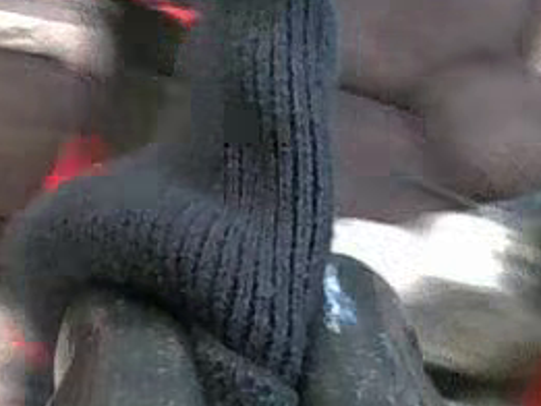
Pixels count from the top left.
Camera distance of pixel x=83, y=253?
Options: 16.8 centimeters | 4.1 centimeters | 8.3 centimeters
8.3 centimeters

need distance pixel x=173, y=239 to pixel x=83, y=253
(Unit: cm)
1.3 centimeters

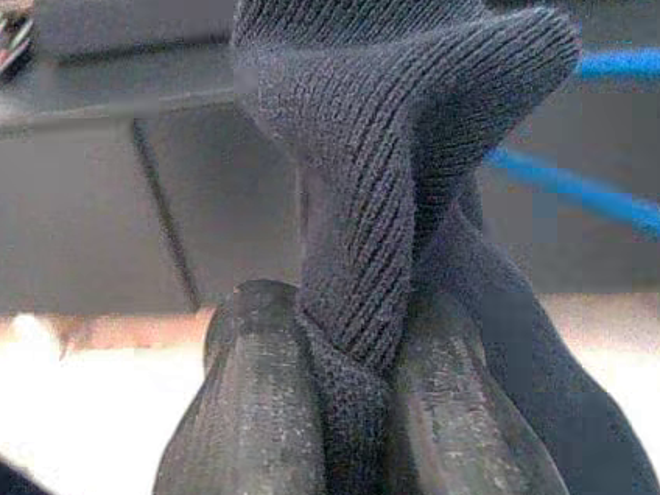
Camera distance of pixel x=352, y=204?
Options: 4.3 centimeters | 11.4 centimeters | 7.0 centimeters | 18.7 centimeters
7.0 centimeters

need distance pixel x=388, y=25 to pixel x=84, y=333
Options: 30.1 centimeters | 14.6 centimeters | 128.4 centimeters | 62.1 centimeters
128.4 centimeters

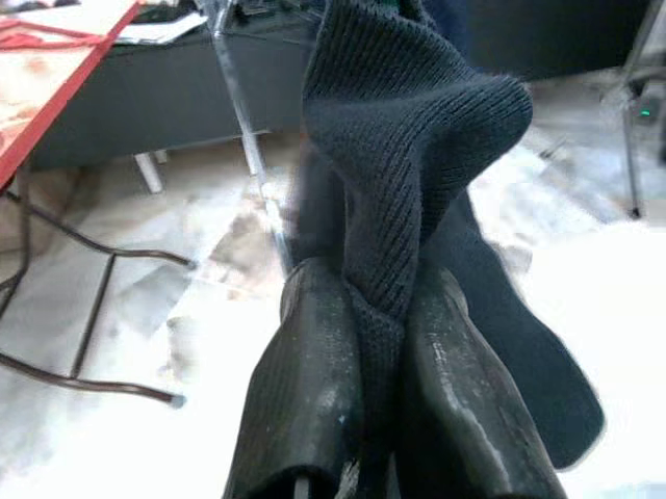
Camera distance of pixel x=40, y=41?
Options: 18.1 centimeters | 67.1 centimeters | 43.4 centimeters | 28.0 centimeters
67.1 centimeters

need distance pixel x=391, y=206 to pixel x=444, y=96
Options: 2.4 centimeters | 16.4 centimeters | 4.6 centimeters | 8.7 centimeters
2.4 centimeters

